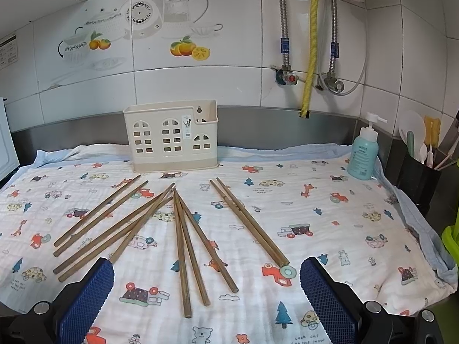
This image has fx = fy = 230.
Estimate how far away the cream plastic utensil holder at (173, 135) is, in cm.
48.8
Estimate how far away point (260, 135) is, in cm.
58.9
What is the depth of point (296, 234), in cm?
32.0
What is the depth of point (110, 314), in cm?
21.8
